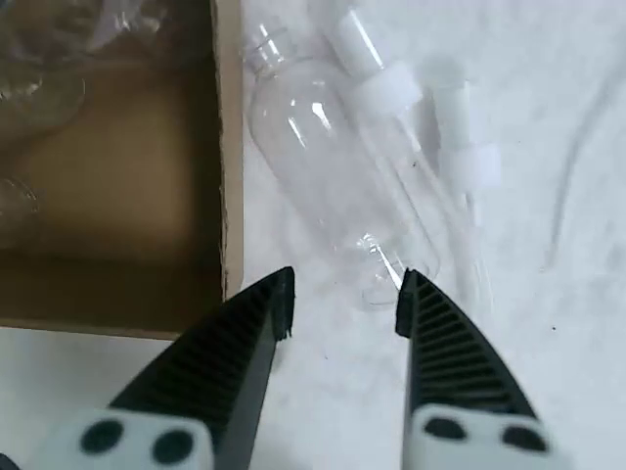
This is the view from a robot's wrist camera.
- closest to lens, point (518, 160) or point (143, 355): point (518, 160)
- lens-to-point (337, 293) distance: 22.2 cm
- sensor-to-point (376, 196) distance: 20.0 cm
- point (110, 258) camera range: 21.9 cm
- point-to-point distance point (110, 258)–point (518, 160): 19.7 cm
